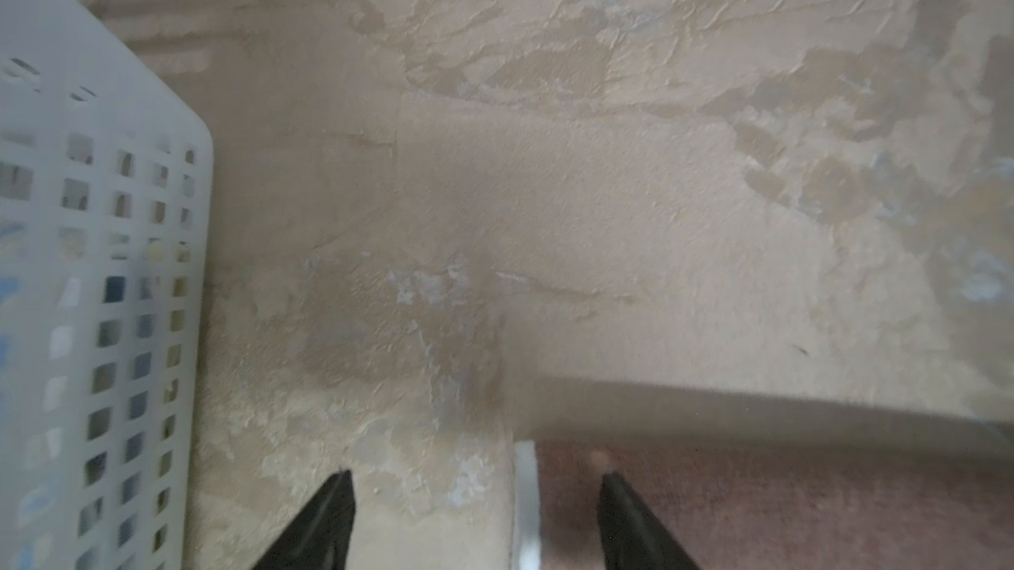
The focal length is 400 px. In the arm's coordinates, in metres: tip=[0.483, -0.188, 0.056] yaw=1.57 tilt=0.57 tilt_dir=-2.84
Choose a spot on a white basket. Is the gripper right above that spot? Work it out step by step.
White basket: pixel (49, 253)
Going straight down, the gripper lands at: (494, 401)
Gap right in the image: about -0.089 m
Gap up in the image: about 0.045 m
Image right, in the arm's axes = (cos(yaw), sin(yaw)) = (cos(1.57), sin(1.57)) = (0.001, 1.000)
Image up, in the arm's axes = (-sin(yaw), cos(yaw)) = (-1.000, 0.001)
Move = gap right * image right + gap up * image up = -0.089 * (0.001, 1.000) + 0.045 * (-1.000, 0.001) = (-0.045, -0.089) m
New position = tip + move = (0.483, -0.188) + (-0.045, -0.089) = (0.438, -0.277) m
Distance to move = sqrt((-0.045)^2 + (-0.089)^2) = 0.100 m
Lined up (within 0.02 m)? 0.100 >= 0.02, so no
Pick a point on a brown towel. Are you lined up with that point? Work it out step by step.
Brown towel: pixel (825, 514)
Going straight down, the gripper lands at: (494, 401)
Gap right in the image: about 0.084 m
Gap up in the image: about -0.015 m
Image right, in the arm's axes = (cos(yaw), sin(yaw)) = (cos(1.57), sin(1.57)) = (0.001, 1.000)
Image up, in the arm's axes = (-sin(yaw), cos(yaw)) = (-1.000, 0.001)
Move = gap right * image right + gap up * image up = 0.084 * (0.001, 1.000) + (-0.015) * (-1.000, 0.001) = (0.015, 0.084) m
New position = tip + move = (0.483, -0.188) + (0.015, 0.084) = (0.498, -0.104) m
Distance to move = sqrt(0.015^2 + 0.084^2) = 0.085 m
Lined up (within 0.02 m)? 0.085 >= 0.02, so no
